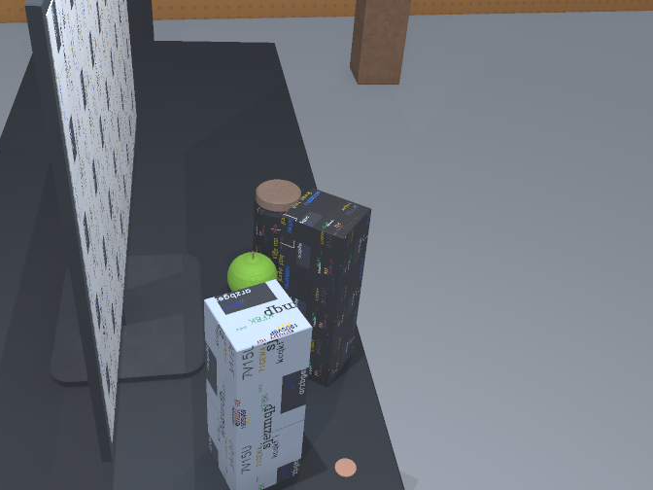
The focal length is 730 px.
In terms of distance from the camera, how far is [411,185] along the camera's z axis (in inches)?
93.34

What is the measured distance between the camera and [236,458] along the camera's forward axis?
665mm

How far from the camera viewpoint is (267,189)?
0.938m

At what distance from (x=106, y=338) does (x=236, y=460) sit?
0.565 feet

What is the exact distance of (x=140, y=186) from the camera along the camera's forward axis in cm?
113.4

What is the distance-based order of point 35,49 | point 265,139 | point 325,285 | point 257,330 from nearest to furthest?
point 35,49 < point 257,330 < point 325,285 < point 265,139

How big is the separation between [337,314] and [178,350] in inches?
8.01

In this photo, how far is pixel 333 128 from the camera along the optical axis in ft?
8.679

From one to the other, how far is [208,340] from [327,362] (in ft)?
0.633

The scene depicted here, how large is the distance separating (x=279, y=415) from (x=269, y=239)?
328mm

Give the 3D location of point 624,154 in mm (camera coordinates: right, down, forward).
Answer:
(1098, -335, 2666)

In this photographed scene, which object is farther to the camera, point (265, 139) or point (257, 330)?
point (265, 139)

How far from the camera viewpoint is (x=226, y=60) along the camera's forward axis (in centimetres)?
154.8

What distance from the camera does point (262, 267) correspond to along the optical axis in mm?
908

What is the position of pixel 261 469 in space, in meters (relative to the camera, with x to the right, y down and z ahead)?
(-0.061, 0.213, 0.695)

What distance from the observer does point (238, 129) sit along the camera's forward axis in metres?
1.306

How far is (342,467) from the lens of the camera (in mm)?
741

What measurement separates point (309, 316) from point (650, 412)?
3.904 ft

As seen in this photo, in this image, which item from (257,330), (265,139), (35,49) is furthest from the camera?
(265,139)

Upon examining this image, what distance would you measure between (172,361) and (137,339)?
0.181 feet

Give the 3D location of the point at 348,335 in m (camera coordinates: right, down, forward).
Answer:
(0.025, 0.104, 0.833)

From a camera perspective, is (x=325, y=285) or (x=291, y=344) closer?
(x=291, y=344)

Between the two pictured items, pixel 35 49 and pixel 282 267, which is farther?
pixel 282 267
